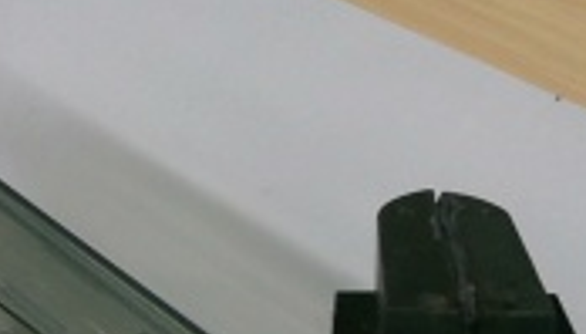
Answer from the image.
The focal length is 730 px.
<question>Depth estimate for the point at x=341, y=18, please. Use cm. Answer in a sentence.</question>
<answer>In camera coordinates, the point at x=341, y=18 has a depth of 36.3 cm.</answer>
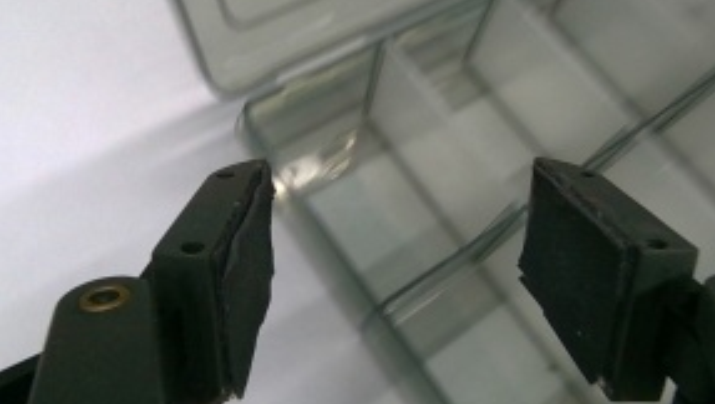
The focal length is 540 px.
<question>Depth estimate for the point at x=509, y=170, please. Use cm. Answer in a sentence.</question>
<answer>In camera coordinates, the point at x=509, y=170 has a depth of 19.6 cm.</answer>
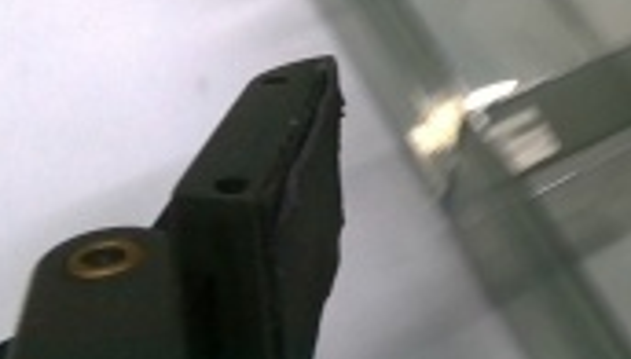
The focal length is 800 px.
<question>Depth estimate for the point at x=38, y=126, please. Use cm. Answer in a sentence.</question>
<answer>In camera coordinates, the point at x=38, y=126 has a depth of 15.2 cm.</answer>
